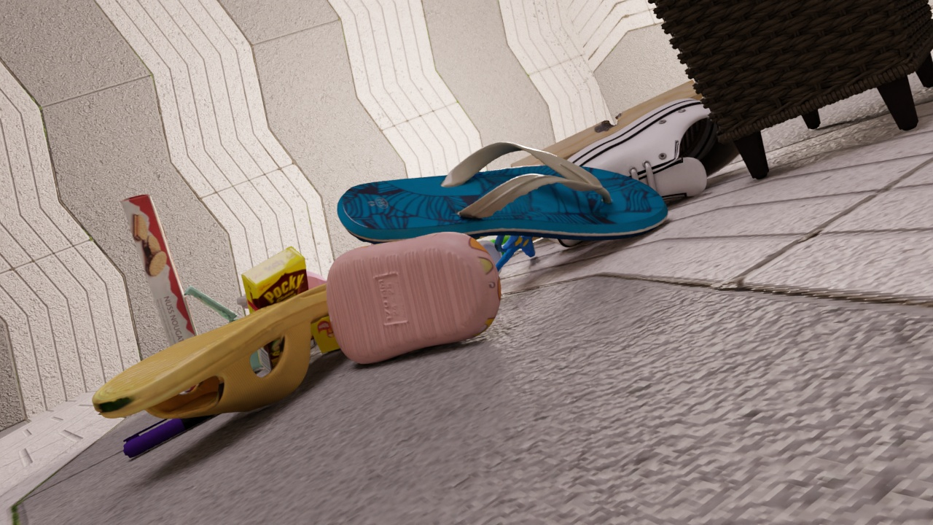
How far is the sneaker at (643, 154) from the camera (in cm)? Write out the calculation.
Edge pixels: (577, 165), (698, 100)
True size parallel to the image plane ~ 14.2 cm
Apparent size = sqrt((698 - 577)**2 + (165 - 100)**2) = 137 px
Focal length ~ 670 px
Depth = focal length * true size / apparent size = 670 * 14.2 / 137 = 69.4 cm
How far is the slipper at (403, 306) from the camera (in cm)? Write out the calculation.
Edge pixels: (328, 315), (498, 272)
True size parallel to the image plane ~ 13.8 cm
Apparent size = sqrt((498 - 328)**2 + (315 - 272)**2) = 175 px
Depth = focal length * true size / apparent size = 670 * 13.8 / 175 = 52.8 cm
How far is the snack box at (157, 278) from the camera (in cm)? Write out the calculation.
Edge pixels: (135, 196), (183, 339)
True size parallel to the image plane ~ 21.1 cm
Apparent size = sqrt((183 - 135)**2 + (339 - 196)**2) = 151 px
Depth = focal length * true size / apparent size = 670 * 21.1 / 151 = 93.6 cm
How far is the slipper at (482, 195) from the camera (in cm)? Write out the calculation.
Edge pixels: (338, 202), (663, 197)
True size parallel to the image plane ~ 28.2 cm
Apparent size = sqrt((663 - 338)**2 + (202 - 197)**2) = 325 px
Depth = focal length * true size / apparent size = 670 * 28.2 / 325 = 58.1 cm
